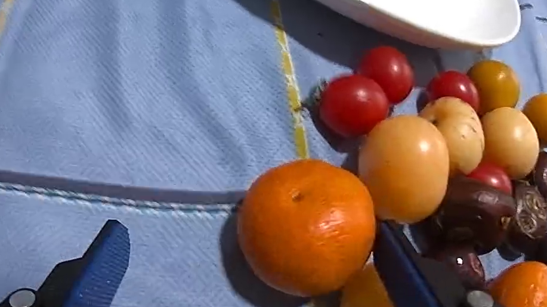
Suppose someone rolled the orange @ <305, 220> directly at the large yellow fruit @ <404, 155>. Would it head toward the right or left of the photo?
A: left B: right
B
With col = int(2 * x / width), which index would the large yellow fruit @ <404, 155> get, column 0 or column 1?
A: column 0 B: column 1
B
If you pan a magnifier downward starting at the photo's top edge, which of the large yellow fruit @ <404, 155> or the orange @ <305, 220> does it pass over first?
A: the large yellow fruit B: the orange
A
